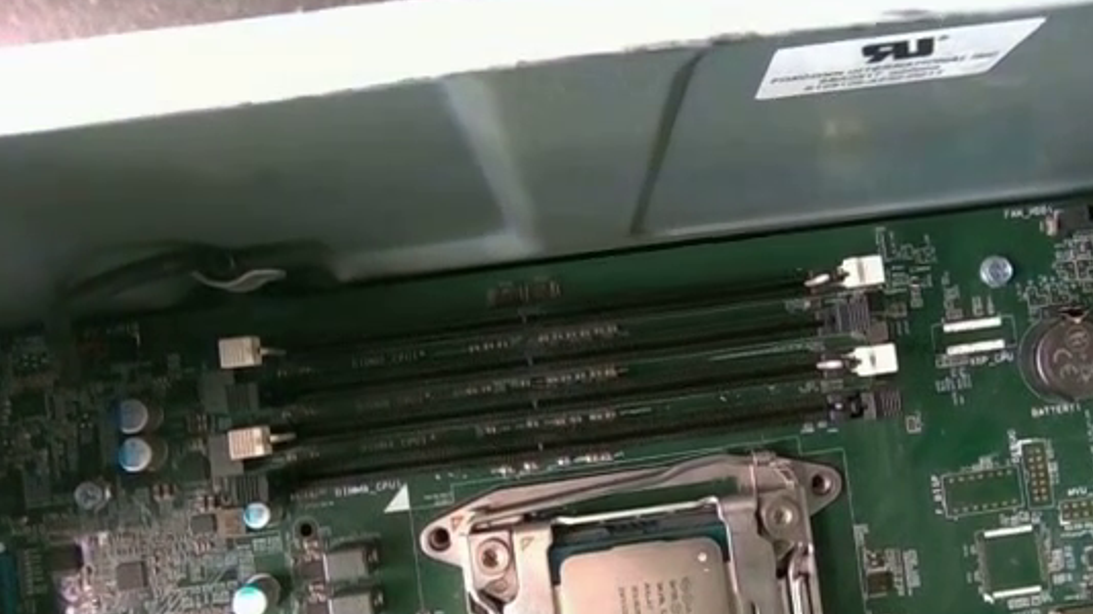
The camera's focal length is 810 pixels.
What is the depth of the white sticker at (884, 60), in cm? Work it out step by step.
Actual size ≈ 3.0 cm
Opposite edges: (763, 76), (1017, 44)
Size in pixels = √((1017 - 763)² + (76 - 44)²) = 256 px
Distance = focal length × actual size / size in pixels = 810 × 3.0 / 256 = 9.5 cm
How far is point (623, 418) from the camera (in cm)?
19.7
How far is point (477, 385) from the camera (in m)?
0.196
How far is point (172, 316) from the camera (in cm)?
19.7
